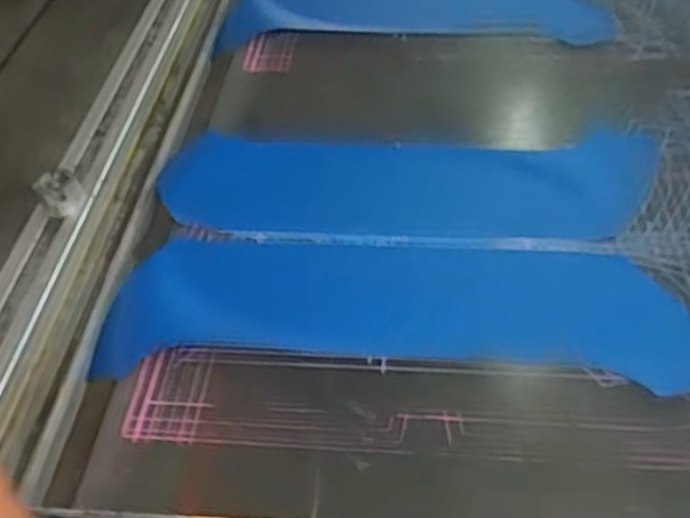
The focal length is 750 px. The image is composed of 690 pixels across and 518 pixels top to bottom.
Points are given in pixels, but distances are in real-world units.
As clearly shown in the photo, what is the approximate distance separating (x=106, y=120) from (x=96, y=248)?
184mm

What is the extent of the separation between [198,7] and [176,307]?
1.667ft

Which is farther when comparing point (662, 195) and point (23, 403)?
point (662, 195)

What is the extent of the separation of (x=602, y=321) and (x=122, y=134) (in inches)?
20.16

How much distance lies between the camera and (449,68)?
90.5cm

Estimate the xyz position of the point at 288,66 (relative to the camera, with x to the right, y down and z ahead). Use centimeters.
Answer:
(-6.6, -22.8, 89.0)

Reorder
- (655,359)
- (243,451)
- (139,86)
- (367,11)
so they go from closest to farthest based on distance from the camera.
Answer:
1. (243,451)
2. (655,359)
3. (139,86)
4. (367,11)

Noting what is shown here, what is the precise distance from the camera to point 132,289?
67.5 cm

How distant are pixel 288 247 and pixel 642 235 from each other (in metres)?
0.31

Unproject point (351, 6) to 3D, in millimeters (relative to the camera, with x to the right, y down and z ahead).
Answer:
(9, -328, 975)

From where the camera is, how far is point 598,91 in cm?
82.5

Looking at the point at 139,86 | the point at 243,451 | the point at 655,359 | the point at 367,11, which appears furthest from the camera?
the point at 367,11

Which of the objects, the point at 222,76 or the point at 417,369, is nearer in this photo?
the point at 417,369

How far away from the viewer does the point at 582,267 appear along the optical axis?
65.2 centimetres

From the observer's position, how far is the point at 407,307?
68.1 centimetres

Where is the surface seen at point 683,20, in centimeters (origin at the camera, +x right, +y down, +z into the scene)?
(40.7, -28.6, 90.6)

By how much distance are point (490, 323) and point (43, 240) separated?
0.41 metres

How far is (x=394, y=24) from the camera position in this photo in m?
0.97

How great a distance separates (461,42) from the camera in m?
0.90

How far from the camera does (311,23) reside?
94.2 cm

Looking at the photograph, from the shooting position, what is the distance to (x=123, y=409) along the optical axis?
0.58m

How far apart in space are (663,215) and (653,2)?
396 mm

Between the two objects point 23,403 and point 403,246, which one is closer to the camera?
point 23,403
